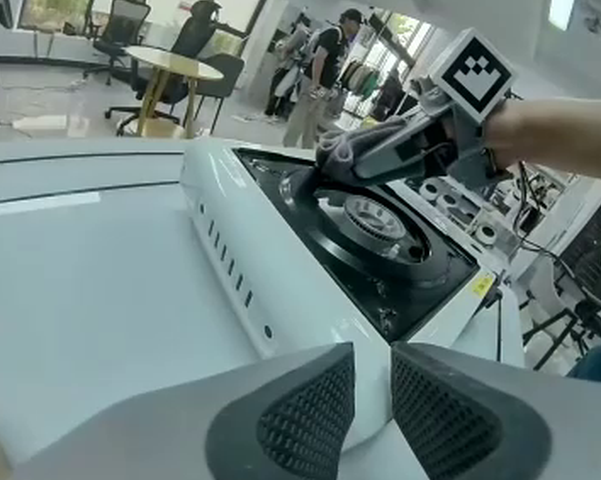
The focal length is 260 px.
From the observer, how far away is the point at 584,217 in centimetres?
312.0

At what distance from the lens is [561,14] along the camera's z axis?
0.961 metres

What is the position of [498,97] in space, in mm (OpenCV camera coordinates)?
(178, -136, 171)

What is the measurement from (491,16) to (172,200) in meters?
4.501

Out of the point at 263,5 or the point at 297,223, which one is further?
the point at 263,5

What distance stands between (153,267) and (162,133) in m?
1.858

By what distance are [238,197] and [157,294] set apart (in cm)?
10.6

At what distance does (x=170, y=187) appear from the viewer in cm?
31.3

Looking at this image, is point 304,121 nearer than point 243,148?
No

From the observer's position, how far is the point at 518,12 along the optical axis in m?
1.697

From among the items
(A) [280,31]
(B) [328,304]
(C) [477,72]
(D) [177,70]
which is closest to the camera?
(B) [328,304]

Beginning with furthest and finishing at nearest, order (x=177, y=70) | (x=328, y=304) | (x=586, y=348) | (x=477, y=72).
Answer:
1. (x=586, y=348)
2. (x=177, y=70)
3. (x=477, y=72)
4. (x=328, y=304)

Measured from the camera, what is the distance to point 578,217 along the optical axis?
324.1 centimetres

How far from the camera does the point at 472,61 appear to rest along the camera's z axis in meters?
0.165

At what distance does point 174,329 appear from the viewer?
188 mm

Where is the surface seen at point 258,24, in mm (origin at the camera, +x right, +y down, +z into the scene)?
(-1004, -3901, 3966)

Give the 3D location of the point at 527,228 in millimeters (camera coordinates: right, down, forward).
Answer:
(3362, -130, 2889)

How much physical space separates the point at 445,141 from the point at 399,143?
0.050 meters

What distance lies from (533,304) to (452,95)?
201.5 centimetres

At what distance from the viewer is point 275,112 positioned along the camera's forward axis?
4.286 metres

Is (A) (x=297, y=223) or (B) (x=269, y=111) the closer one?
(A) (x=297, y=223)

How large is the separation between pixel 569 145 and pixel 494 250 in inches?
152.30

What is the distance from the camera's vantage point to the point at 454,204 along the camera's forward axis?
3278 mm
